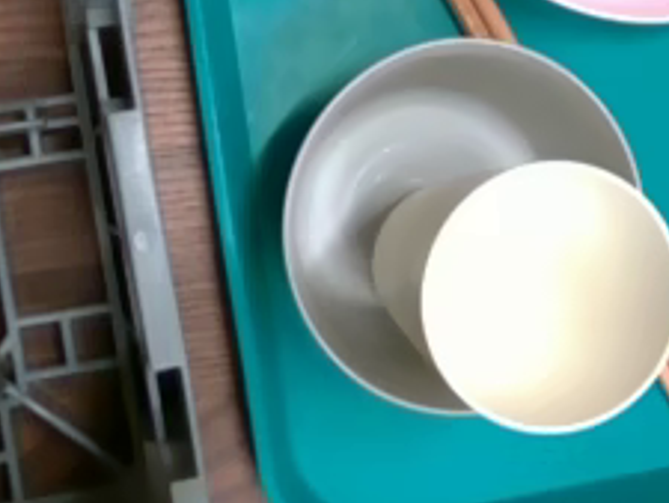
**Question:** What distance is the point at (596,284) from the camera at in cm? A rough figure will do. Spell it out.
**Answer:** Twenty-eight centimetres

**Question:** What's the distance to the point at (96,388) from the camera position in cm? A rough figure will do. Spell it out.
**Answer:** Thirty-two centimetres

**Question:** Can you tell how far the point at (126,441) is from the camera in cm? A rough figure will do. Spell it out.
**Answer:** Thirty-three centimetres

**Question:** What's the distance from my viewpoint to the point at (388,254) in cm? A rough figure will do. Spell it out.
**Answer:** Thirty-three centimetres

